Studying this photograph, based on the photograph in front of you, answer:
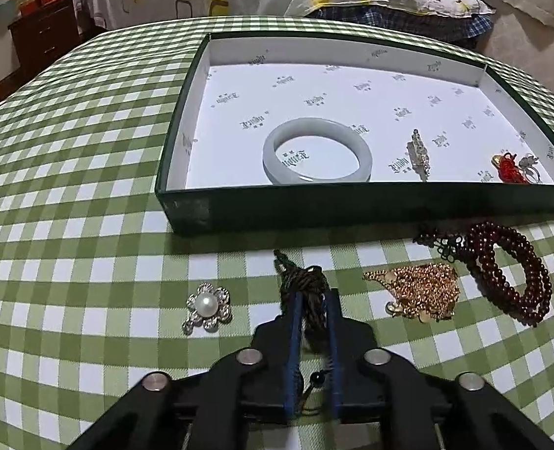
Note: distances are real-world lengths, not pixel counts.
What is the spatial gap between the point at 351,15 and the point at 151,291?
66.3 cm

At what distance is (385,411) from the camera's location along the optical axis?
0.059 meters

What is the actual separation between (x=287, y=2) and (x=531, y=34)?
1.514 metres

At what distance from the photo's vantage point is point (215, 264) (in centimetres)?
14.6

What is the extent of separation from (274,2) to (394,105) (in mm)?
397

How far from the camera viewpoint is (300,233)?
158mm

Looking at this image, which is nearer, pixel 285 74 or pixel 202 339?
pixel 202 339

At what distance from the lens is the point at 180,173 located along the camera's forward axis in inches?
6.40

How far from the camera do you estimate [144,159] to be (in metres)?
0.188

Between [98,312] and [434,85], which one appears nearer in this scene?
[98,312]

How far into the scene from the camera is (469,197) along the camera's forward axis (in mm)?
146

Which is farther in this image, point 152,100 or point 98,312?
point 152,100

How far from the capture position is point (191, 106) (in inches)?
7.80

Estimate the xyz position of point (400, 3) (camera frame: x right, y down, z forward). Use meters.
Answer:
(0.309, -0.600, 0.600)

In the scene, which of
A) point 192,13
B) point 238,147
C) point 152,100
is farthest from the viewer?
point 192,13

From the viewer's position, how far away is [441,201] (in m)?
0.148

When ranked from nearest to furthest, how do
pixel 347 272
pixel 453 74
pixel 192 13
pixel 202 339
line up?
pixel 202 339, pixel 347 272, pixel 453 74, pixel 192 13

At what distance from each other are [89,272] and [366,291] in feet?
0.477

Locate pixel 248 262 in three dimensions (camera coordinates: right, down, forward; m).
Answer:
(-0.014, 0.018, 0.148)

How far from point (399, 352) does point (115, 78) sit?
345 mm

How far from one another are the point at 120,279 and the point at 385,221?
146 millimetres

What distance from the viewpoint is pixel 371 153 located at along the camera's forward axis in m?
0.196

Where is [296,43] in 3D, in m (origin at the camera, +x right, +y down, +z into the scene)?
(0.015, -0.178, 0.260)
